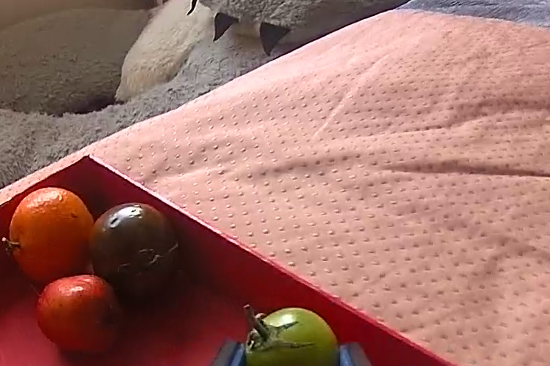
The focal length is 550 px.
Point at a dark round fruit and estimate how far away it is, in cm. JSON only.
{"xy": [132, 239], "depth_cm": 20.0}
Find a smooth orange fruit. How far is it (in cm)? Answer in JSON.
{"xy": [51, 223], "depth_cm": 20.5}
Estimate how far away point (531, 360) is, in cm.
19.7
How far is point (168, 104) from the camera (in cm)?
71.5
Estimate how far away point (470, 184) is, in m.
0.269
